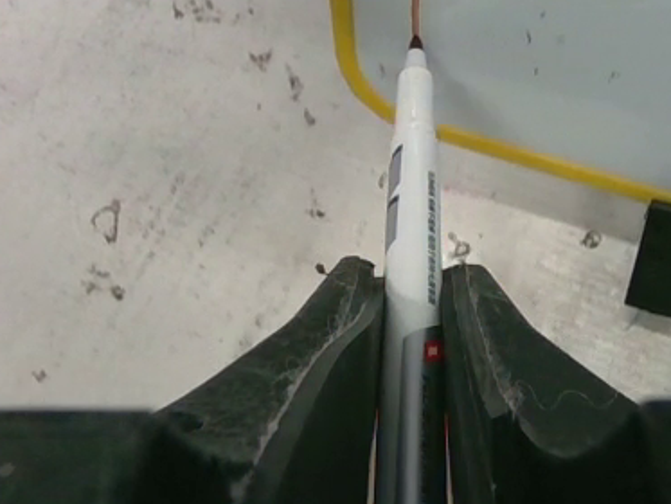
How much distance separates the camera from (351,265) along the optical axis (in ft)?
0.452

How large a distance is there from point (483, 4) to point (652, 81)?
0.138 ft

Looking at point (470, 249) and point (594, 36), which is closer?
point (594, 36)

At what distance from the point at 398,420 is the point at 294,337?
0.075 feet

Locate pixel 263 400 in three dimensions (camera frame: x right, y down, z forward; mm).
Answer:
(-7, 15, 83)

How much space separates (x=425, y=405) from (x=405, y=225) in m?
0.035

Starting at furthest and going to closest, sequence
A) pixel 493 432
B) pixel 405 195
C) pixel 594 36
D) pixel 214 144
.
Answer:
1. pixel 214 144
2. pixel 594 36
3. pixel 405 195
4. pixel 493 432

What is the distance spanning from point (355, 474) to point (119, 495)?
0.058 metres

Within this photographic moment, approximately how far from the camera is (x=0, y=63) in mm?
299

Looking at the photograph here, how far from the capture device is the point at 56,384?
0.257 metres

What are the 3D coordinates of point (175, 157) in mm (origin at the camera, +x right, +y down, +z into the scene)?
(-52, -32, 263)

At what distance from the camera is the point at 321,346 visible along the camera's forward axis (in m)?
0.099

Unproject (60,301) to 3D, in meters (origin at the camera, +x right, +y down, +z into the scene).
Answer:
(-0.087, 0.015, 0.264)

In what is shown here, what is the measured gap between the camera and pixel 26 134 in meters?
0.286

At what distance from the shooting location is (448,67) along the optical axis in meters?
0.194

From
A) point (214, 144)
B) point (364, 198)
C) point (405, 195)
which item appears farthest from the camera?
point (214, 144)

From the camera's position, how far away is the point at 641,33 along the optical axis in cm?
15.6

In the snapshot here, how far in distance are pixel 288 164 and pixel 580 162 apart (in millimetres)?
94

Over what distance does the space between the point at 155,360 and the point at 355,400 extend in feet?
0.546

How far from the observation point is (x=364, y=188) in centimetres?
23.8

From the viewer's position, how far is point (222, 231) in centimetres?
25.0

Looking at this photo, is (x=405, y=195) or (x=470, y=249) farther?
(x=470, y=249)

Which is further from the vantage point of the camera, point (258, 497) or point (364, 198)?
point (364, 198)
